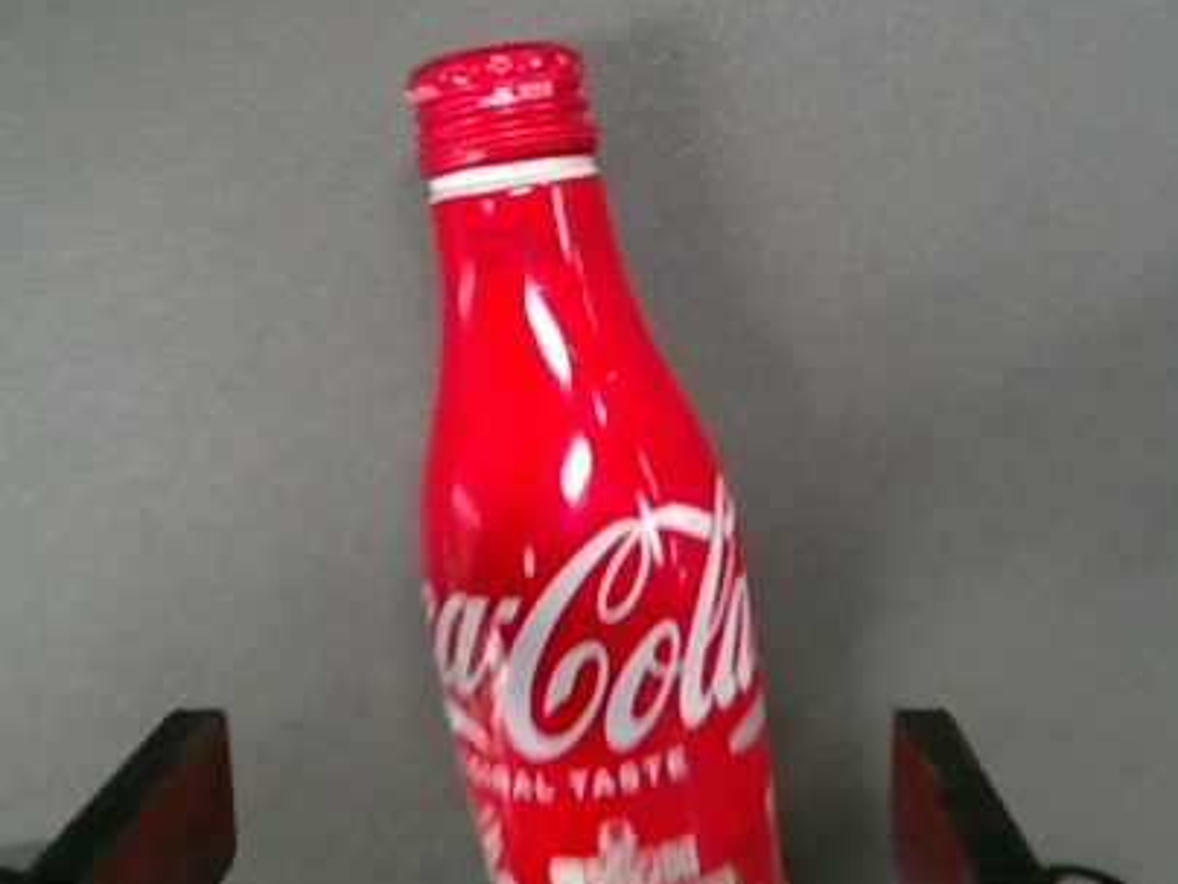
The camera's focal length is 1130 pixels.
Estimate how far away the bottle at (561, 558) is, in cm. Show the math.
Actual size ≈ 4.6 cm
Opposite edges: (427, 580), (735, 531)
Apparent size = √((735 − 427)² + (580 − 531)²) = 312 px
Distance = focal length × actual size / apparent size = 1130 × 4.6 / 312 = 16.7 cm
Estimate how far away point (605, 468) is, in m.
0.16
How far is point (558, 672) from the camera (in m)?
0.16
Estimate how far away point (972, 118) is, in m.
0.20
